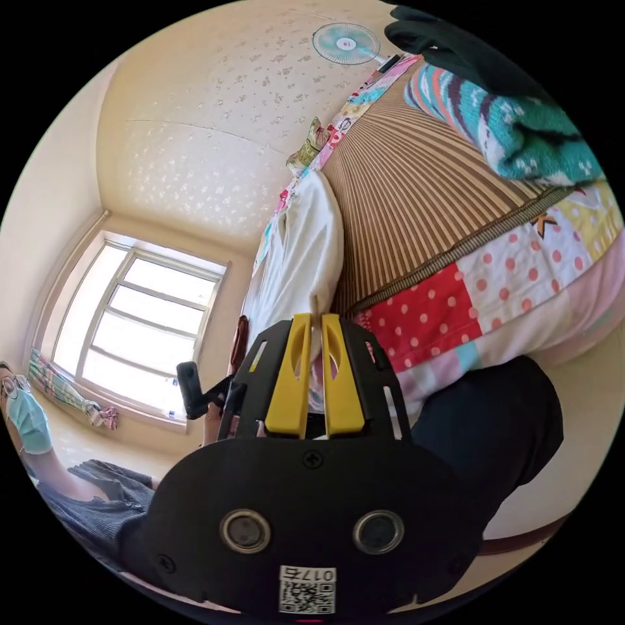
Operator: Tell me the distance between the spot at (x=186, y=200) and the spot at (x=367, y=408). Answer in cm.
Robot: 218.2 centimetres
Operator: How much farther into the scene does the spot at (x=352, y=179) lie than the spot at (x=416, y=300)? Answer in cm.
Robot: 19.5 centimetres
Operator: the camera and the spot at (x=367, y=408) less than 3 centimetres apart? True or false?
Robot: false
